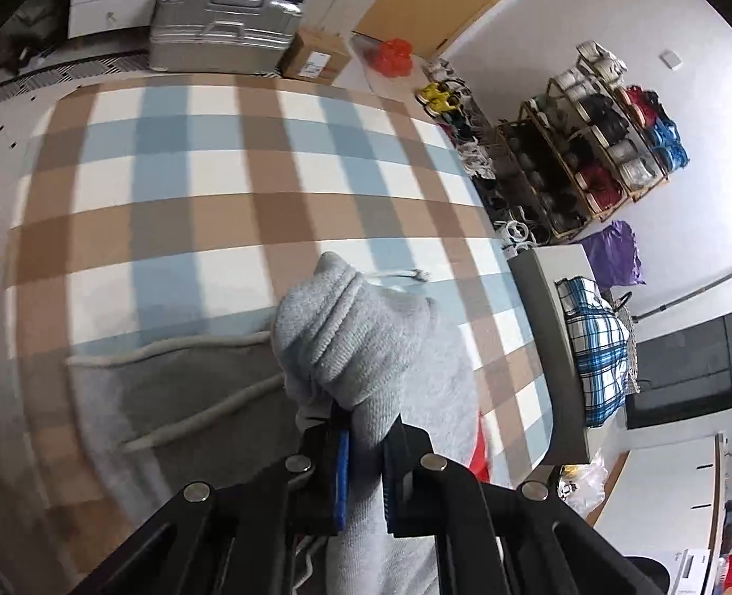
Estimate, in the real 3D scene, the distance from the surface at (261, 323) to the surface at (357, 417).
a) 1.9 inches
b) 8.4 inches
c) 3.9 inches
d) 0.9 inches
b
Which one is farther, camera-wise: the surface at (110, 446) or the surface at (225, 161)?
a) the surface at (110, 446)
b) the surface at (225, 161)
b
What's the depth to the surface at (406, 342)?
a) 12.9 inches
b) 7.6 inches
c) 4.4 inches
c
